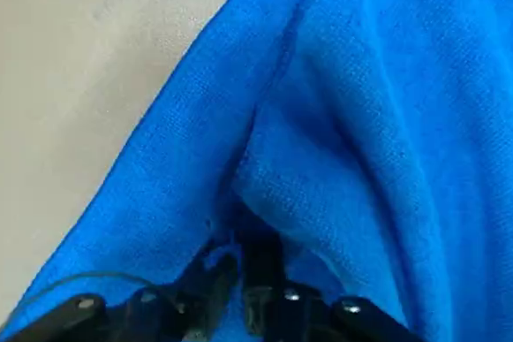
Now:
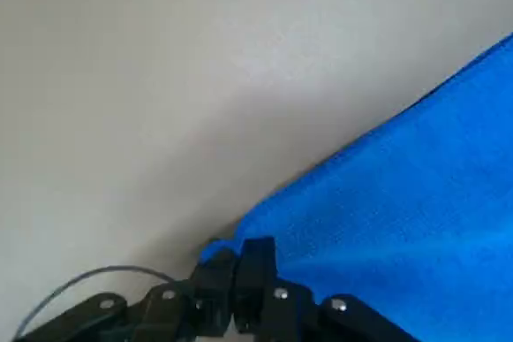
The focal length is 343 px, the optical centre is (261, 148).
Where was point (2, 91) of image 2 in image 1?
out of view
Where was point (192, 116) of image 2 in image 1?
out of view
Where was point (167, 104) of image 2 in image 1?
out of view
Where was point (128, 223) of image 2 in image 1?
out of view
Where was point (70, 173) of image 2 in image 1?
out of view
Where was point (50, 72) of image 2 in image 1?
out of view
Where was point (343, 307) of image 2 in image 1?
on the gripper
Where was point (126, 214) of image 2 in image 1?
out of view
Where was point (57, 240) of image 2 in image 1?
out of view
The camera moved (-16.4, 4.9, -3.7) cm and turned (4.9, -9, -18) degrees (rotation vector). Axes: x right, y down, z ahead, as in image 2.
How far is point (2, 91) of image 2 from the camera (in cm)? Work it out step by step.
In image 1: out of view, so can't triangulate
Depth by eye ≈ 23.1 cm
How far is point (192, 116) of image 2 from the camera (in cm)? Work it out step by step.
In image 1: out of view, so can't triangulate
Depth by eye ≈ 22.1 cm
